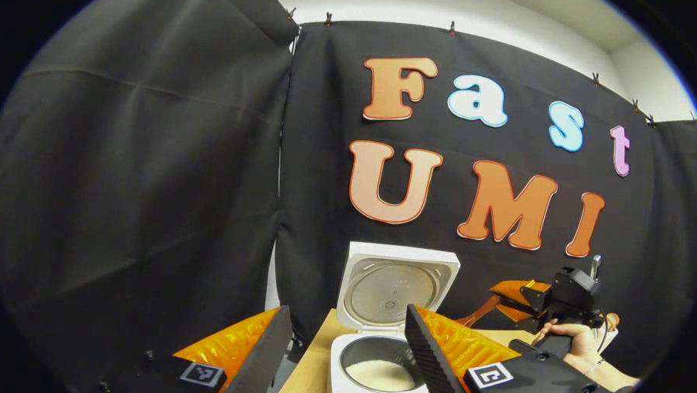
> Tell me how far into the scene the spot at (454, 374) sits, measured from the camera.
2.6 inches.
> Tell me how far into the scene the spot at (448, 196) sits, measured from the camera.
31.9 inches.
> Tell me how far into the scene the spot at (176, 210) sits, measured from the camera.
18.9 inches.
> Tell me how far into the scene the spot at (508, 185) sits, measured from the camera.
29.0 inches.
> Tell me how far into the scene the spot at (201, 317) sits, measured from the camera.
22.2 inches.
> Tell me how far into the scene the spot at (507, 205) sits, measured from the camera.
29.2 inches.
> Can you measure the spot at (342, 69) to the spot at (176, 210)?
33.1 inches.
